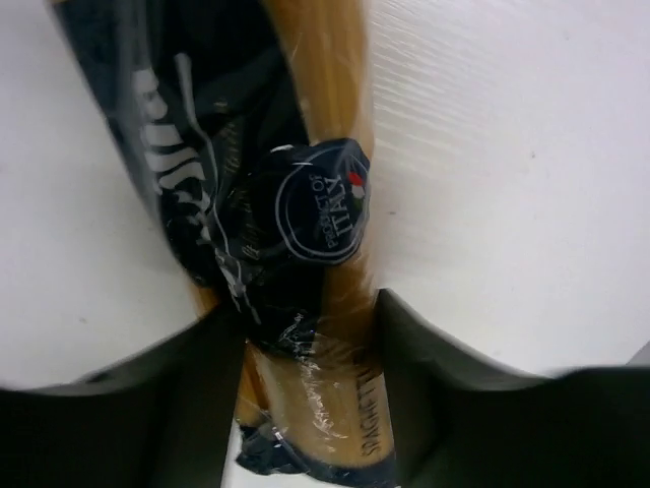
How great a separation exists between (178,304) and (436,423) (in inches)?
4.81

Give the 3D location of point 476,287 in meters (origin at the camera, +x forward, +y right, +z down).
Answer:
(0.163, 0.061, 0.016)

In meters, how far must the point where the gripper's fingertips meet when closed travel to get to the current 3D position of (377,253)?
0.03

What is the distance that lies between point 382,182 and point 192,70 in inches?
2.93

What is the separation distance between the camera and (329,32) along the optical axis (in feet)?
0.25

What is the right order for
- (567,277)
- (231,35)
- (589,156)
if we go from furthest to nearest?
(567,277), (589,156), (231,35)

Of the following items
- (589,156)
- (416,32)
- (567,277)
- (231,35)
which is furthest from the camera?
(567,277)

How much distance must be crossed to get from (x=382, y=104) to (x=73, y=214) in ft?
0.36

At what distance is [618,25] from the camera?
0.373 ft

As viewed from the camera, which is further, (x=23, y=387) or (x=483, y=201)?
(x=23, y=387)

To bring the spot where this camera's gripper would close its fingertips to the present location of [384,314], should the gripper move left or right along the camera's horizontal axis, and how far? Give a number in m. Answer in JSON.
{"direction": "right", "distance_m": 0.022}

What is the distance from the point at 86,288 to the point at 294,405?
91 millimetres

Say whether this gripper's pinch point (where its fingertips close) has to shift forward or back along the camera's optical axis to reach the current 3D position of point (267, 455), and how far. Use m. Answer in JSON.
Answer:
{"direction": "forward", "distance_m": 0.021}

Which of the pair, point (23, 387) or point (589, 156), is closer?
point (589, 156)

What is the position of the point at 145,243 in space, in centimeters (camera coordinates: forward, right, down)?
(14.3, -6.5, -0.1)

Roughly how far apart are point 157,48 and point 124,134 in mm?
23

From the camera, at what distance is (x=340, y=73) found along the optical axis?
0.266 ft

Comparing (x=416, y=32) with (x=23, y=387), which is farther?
(x=23, y=387)

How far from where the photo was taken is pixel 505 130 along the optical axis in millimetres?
128

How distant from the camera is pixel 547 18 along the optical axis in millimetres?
111

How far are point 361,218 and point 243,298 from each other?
0.127ft

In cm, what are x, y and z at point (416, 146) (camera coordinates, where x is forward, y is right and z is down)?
(13.0, 2.9, -3.2)

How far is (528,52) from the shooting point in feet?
0.38

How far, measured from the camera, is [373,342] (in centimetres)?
12.6

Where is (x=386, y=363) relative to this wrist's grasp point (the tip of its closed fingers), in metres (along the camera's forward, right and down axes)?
(-0.034, 0.022, 0.014)

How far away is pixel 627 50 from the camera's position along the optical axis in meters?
0.12

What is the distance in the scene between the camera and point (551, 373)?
0.644 feet
